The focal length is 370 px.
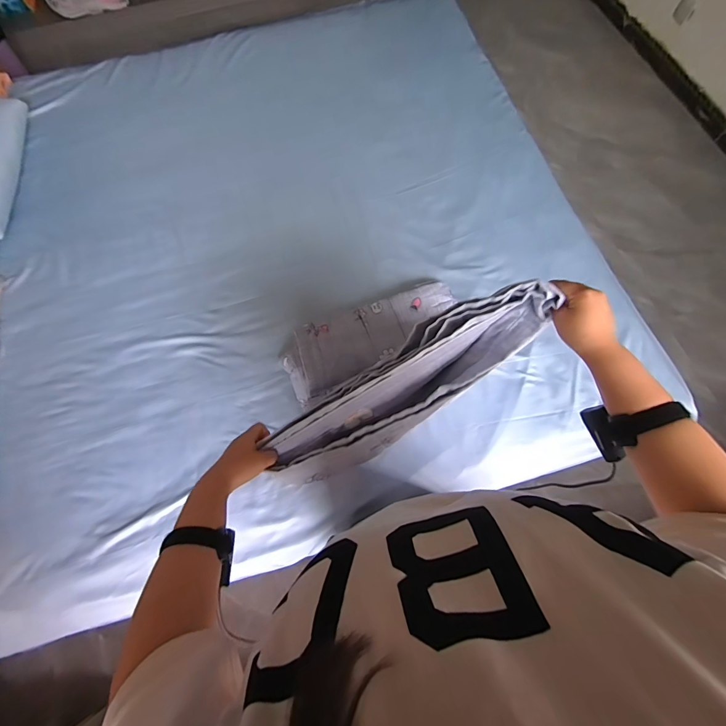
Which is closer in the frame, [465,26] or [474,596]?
[474,596]

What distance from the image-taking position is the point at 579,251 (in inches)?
43.95

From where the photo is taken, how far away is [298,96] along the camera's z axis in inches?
56.92

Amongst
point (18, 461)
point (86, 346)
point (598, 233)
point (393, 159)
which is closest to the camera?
point (18, 461)

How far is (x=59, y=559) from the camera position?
83.3cm

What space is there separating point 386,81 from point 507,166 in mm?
634

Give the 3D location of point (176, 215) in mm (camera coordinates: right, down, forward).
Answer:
(-602, -476, 1209)

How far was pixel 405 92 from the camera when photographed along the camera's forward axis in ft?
4.635

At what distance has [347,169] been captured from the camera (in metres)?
1.266

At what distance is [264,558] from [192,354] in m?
0.565

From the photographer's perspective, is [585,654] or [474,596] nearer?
[585,654]

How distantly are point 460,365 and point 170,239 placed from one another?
1.046 metres

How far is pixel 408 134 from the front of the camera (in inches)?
52.29

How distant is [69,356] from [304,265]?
2.331ft

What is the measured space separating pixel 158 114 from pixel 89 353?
0.947 meters

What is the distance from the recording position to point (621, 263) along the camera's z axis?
1.649 metres

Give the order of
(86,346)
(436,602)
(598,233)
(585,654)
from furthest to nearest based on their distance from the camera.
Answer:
(598,233) → (86,346) → (436,602) → (585,654)

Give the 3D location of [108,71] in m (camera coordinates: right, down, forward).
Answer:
(-0.921, -1.055, 1.354)

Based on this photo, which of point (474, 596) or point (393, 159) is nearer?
point (474, 596)

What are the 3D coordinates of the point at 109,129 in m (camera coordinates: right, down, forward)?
(-0.902, -0.832, 1.332)

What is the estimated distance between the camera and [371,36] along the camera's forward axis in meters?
1.479

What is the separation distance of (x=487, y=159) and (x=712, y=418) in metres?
1.297

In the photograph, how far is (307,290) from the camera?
107.2cm
